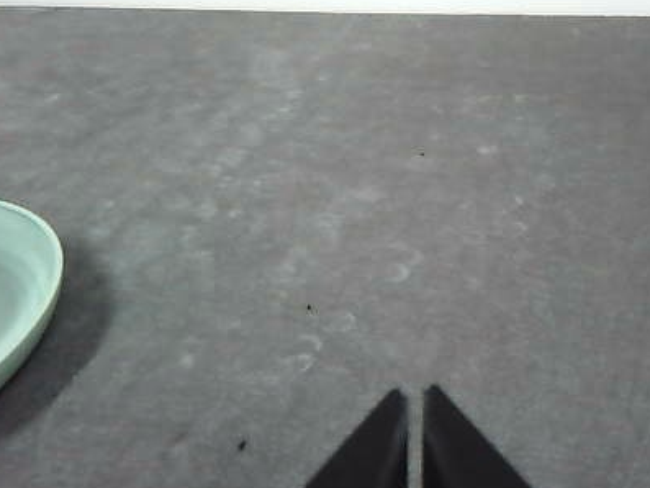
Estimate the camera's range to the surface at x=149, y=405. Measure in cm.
29.8 cm

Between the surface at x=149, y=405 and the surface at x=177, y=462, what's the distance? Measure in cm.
3.4 cm

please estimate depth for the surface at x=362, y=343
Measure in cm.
31.4 cm

